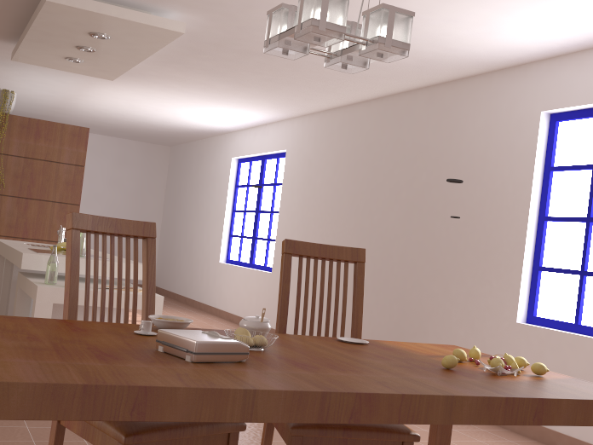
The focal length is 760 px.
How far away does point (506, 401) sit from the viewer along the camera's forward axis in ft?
5.93

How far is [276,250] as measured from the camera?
864 cm

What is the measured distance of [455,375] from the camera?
2.06 metres

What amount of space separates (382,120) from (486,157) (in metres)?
1.54

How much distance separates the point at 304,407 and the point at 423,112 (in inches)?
201

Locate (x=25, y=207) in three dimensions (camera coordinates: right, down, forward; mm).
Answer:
(-2697, -149, 7467)

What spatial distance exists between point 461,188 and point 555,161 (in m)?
0.79

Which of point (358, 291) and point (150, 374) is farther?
point (358, 291)

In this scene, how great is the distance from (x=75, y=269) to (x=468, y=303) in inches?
148

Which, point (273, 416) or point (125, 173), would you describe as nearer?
point (273, 416)

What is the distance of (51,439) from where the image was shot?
2337 millimetres

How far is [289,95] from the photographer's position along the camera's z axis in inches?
290

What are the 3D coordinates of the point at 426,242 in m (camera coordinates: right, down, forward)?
(1.05, 0.16, 6.12)

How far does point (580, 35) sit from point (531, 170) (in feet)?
3.16

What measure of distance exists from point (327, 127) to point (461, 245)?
262 cm

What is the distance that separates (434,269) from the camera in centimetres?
599

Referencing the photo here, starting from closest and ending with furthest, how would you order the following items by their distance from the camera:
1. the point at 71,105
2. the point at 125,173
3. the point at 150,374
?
the point at 150,374 < the point at 71,105 < the point at 125,173

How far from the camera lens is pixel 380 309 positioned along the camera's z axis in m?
6.59

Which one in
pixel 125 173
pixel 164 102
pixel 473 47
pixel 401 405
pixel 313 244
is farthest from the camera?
pixel 125 173

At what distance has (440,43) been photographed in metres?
5.08

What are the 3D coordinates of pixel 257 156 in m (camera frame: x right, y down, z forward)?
(-0.50, -0.85, 9.72)

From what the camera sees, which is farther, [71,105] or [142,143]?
[142,143]

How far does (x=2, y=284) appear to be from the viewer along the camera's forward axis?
5.90 m
